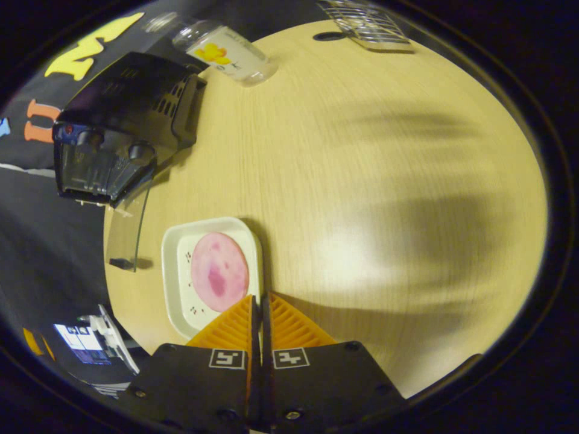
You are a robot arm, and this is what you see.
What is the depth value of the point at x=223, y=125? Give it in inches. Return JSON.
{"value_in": 8.1}
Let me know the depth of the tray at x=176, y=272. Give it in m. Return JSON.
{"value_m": 0.191}
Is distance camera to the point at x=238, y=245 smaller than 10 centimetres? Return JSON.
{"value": false}
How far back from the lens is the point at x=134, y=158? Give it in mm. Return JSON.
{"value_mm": 162}
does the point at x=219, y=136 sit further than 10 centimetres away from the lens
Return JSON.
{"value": true}
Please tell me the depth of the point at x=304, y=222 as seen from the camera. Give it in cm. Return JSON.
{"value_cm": 14.2}
